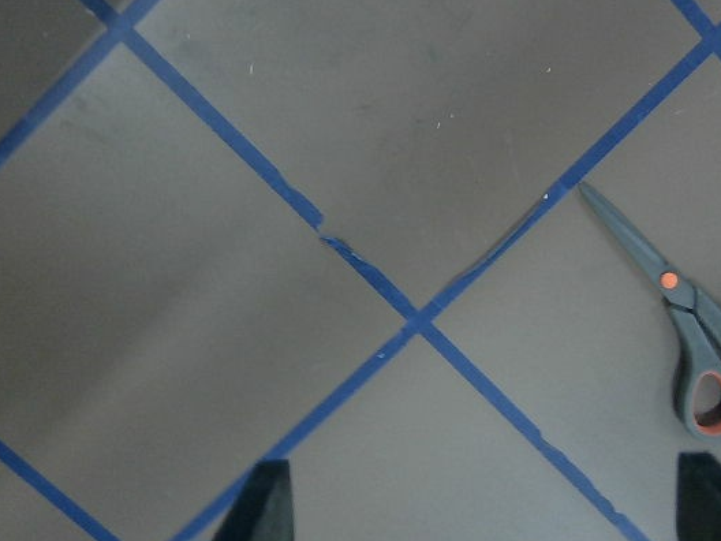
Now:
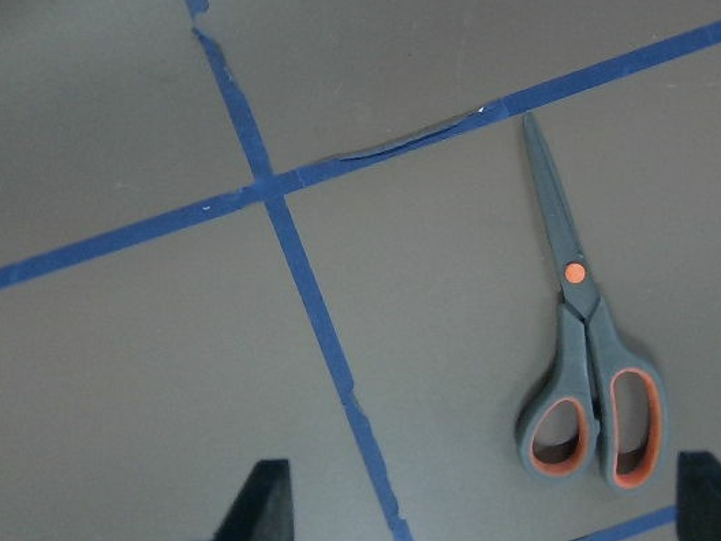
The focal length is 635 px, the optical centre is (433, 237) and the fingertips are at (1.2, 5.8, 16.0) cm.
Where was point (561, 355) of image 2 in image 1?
[686, 344]
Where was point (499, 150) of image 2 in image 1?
[571, 218]
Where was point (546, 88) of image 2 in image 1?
[586, 158]
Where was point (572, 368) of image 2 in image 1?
[699, 349]
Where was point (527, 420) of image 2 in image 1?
[682, 401]
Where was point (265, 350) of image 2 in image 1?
[466, 436]
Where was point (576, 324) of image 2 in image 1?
[687, 316]
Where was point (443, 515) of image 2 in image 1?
[649, 498]
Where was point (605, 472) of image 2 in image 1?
out of view
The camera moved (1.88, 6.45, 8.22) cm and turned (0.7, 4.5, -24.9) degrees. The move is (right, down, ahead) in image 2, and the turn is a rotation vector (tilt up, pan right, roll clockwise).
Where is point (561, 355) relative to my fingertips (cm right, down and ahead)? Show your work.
In image 1: (686, 344)
Lens distortion: small
Without the rotation = (686, 344) rotated by (-0.7, -4.5, 24.9) degrees = (564, 433)
Disparity in y = 433 − 355 = 78 px
Pixels from centre = 433 − 237 = 196 px
Depth = (focal length × move down − pixels from centre × move ahead) / disparity = (635 × 6.45 − 196 × 8.22) / 78 = (4095.75 − 1611.12) / 78 = 2484.63 / 78 = 31.9 cm
Right of the camera = (x − centre x) × depth / focal length = (561 − 433) × 31.9 / 635 = 6.4 cm
Down from the camera = (y − centre y) × depth / focal length = (355 − 237) × 31.9 / 635 = 5.9 cm
From the fingertips = (right, down, depth) − fingertips = (6.4, 5.9, 31.9) − (1.2, 5.8, 16.0) = (5.2, 0.1, 15.9) cm
Between the fingers? no
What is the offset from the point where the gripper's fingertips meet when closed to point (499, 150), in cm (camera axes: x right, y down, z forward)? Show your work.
In image 1: (571, 218)
Lens distortion: small
Without the rotation = (571, 218) rotated by (-0.7, -4.5, 24.9) degrees = (515, 274)
Disparity in y = 274 − 150 = 124 px
Pixels from centre = 274 − 237 = 37 px
Depth = (focal length × move down − pixels from centre × move ahead) / disparity = (635 × 6.45 − 37 × 8.22) / 124 = (4095.75 − 304.14) / 124 = 3791.61 / 124 = 30.6 cm
Right of the camera = (x − centre x) × depth / focal length = (499 − 433) × 30.6 / 635 = 3.2 cm
Down from the camera = (y − centre y) × depth / focal length = (150 − 237) × 30.6 / 635 = -4.2 cm
From the fingertips = (right, down, depth) − fingertips = (3.2, -4.2, 30.6) − (1.2, 5.8, 16.0) = (2.0, -10.0, 14.6) cm
Between the fingers? no
